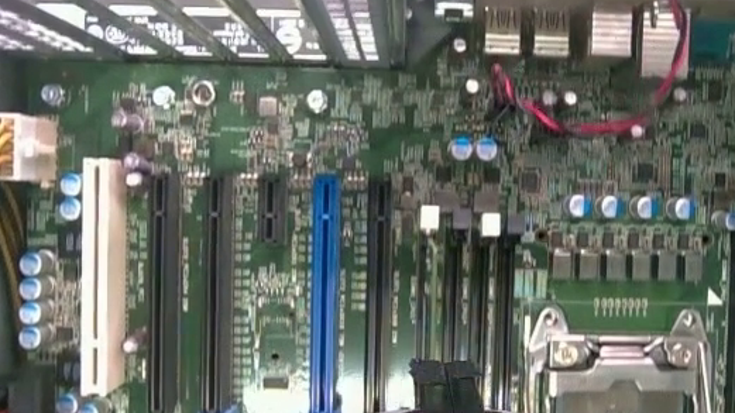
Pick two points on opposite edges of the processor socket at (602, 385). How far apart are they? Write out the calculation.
Actual span ≈ 7.3 cm
Endpoints: (527, 383), (710, 389)
Apparent span = √((710 − 527)² + (389 − 383)²) = 183 px
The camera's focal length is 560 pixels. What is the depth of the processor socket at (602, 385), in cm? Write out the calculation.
Depth = focal length × actual span ÷ apparent span = 560 × 7.3 ÷ 183 = 22.3 cm
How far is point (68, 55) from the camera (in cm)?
20.5
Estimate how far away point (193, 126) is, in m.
0.213
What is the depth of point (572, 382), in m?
0.212
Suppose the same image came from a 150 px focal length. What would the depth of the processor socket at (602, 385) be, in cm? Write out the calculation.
Depth = focal length × actual span ÷ apparent span = 150 × 7.3 ÷ 183 = 6.0 cm
